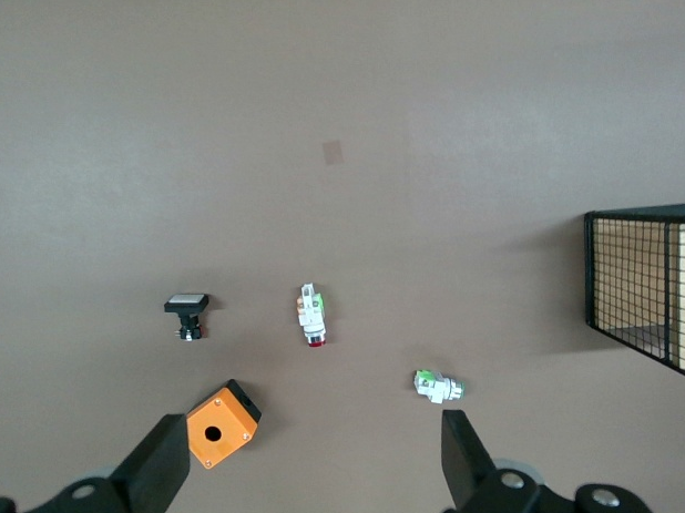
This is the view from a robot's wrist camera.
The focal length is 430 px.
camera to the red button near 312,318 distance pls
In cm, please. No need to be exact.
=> Roughly 56cm.
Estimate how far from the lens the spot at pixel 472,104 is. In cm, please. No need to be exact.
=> Roughly 55cm.
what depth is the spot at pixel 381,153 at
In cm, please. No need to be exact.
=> Roughly 57cm.
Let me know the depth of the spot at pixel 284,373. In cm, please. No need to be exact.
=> Roughly 61cm.
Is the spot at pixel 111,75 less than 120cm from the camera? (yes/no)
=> Yes.
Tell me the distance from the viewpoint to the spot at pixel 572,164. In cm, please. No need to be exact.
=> Roughly 56cm.
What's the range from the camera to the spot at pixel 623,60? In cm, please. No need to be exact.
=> Roughly 54cm.
